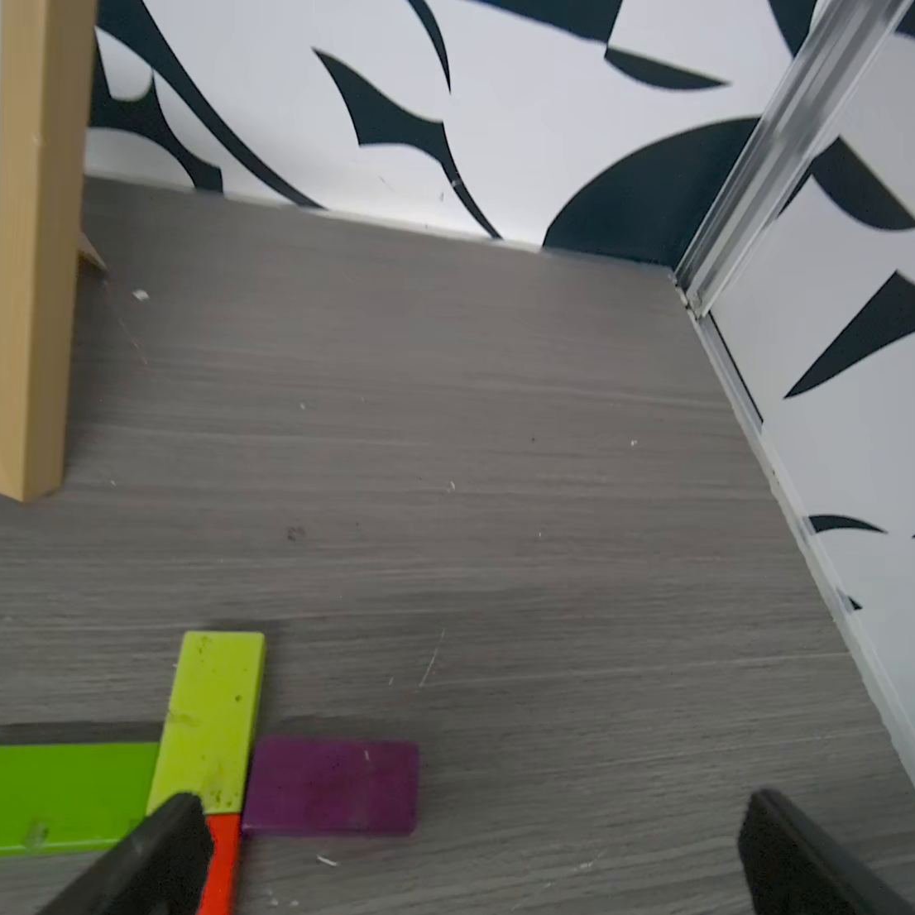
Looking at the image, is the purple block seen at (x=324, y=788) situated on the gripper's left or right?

Relative to the end effector, the purple block seen at (x=324, y=788) falls on the left.

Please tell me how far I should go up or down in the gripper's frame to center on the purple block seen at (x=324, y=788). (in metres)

The TCP, moving up or down in the tool frame to center on the purple block seen at (x=324, y=788), needs to go 0.086m down.

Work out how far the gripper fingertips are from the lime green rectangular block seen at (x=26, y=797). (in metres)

Straight-line range from the fingertips to the lime green rectangular block seen at (x=26, y=797): 0.170m.

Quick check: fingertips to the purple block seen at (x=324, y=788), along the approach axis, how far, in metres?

The gripper's remaining advance to be level with the purple block seen at (x=324, y=788) is 0.071m.

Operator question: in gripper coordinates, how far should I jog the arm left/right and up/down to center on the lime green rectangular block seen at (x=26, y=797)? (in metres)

The in-plane displacement from the gripper axis to the lime green rectangular block seen at (x=26, y=797) amounts to 0.146m left and 0.068m down.

